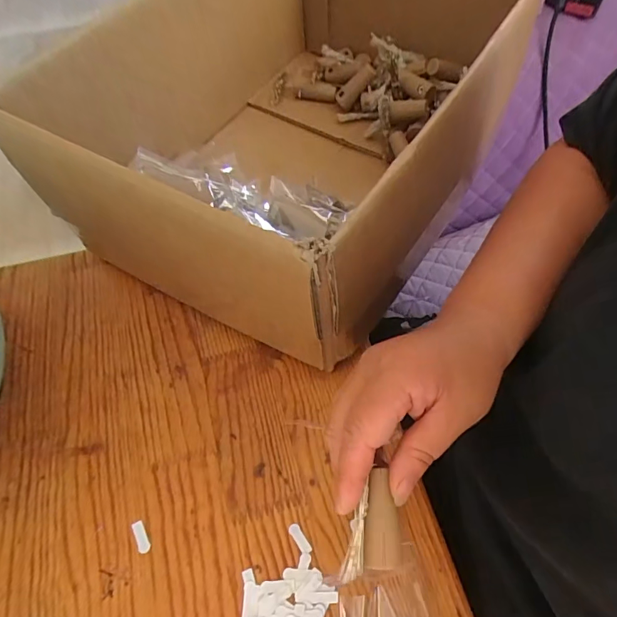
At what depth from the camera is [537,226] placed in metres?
0.283

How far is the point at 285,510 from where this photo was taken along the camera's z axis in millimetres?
307

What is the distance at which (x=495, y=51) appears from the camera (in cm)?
34.4

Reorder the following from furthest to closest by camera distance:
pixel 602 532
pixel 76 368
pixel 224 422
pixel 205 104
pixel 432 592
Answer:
1. pixel 205 104
2. pixel 76 368
3. pixel 224 422
4. pixel 432 592
5. pixel 602 532

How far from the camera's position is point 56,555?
12.21 inches

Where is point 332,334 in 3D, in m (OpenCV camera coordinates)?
(0.020, 0.020, 0.307)

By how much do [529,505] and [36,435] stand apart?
363mm

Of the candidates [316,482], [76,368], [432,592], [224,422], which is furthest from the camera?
[76,368]

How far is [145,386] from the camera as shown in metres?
0.376

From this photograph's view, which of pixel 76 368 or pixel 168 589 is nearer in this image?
pixel 168 589

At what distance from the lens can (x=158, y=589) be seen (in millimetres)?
289

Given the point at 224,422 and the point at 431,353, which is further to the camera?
the point at 224,422

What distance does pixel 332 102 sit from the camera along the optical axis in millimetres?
533

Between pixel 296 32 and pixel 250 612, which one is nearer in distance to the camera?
pixel 250 612

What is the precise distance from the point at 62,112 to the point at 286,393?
283 mm

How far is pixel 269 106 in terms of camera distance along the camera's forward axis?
0.536m

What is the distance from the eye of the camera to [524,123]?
60.5cm

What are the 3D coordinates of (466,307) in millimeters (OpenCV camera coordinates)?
(97, 0, 253)

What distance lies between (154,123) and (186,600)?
0.408m

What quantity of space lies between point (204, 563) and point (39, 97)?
36.2cm

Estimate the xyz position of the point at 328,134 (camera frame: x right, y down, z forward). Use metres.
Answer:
(0.029, -0.192, 0.514)

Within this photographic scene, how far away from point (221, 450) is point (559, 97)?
66.3 centimetres

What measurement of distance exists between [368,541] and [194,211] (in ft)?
0.681
